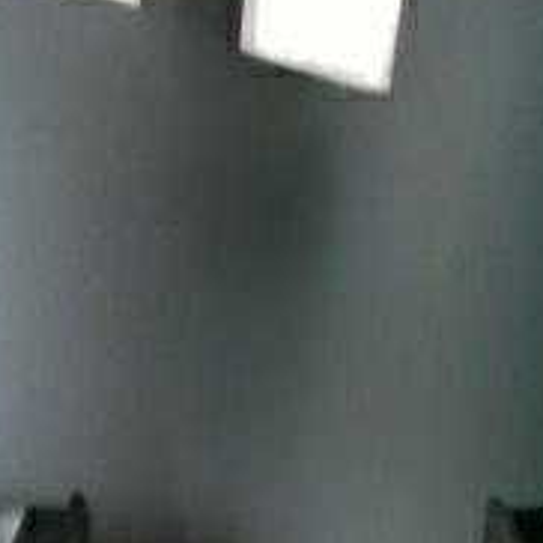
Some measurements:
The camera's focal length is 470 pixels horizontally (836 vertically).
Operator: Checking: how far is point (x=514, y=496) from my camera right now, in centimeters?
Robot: 16.5 centimeters
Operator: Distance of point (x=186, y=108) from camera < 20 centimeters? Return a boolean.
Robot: true
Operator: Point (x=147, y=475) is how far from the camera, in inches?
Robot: 5.5 inches
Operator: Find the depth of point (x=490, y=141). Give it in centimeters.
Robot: 14.4 centimeters
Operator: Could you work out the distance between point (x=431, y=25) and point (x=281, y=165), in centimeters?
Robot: 4.7 centimeters
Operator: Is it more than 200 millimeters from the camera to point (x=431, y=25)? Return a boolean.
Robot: false
